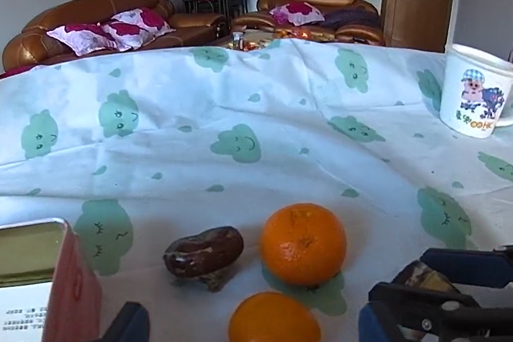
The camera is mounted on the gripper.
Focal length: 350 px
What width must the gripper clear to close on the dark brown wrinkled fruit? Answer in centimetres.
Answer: I'd say 2.8 cm.
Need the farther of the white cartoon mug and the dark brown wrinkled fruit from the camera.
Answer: The white cartoon mug, I'd say.
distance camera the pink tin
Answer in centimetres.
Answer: About 13.8 cm from the camera.
